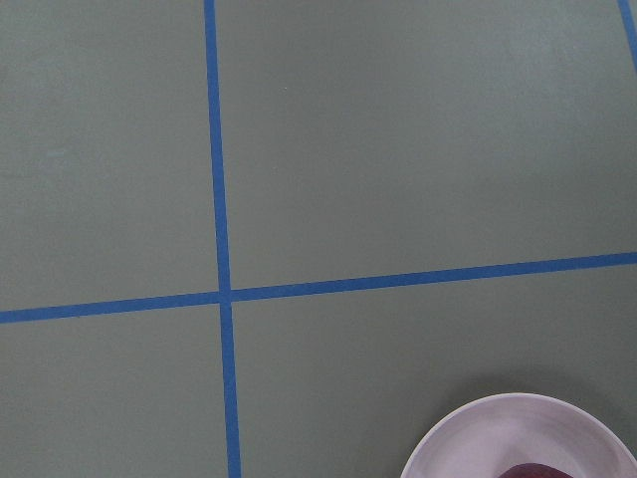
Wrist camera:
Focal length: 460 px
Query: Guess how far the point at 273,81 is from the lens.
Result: 43.4cm
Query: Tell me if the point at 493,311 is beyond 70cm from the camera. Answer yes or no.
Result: no
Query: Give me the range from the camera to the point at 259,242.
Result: 40.6cm
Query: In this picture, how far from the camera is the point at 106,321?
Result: 39.3cm
